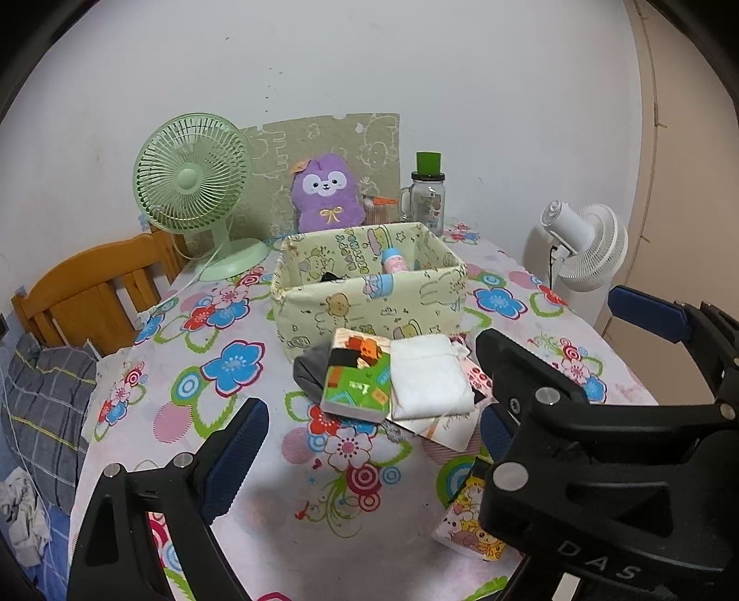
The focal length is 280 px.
From the camera, how far is the pale yellow fabric box located at (x=369, y=301)? Answer: 0.265 m
Please identify which of the purple plush located at (x=325, y=194) and the folded white cloth located at (x=429, y=377) is nearest the camera. Answer: the folded white cloth
ok so the green lid located at (x=429, y=163) and the pink bottle located at (x=395, y=263), which one is further away from the camera in this shot Answer: the green lid
Which has the lower depth value, the grey cloth located at (x=311, y=375) or the green desk fan located at (x=194, y=184)? Answer: the grey cloth
Which is further into the scene, pixel (x=550, y=143) or the green tissue pack located at (x=358, y=378)? Answer: pixel (x=550, y=143)
Say the depth of pixel (x=230, y=492). Answer: 0.074 m
Tell me which of pixel (x=400, y=338) and pixel (x=295, y=457) sits nearer to the lens. Answer: pixel (x=295, y=457)
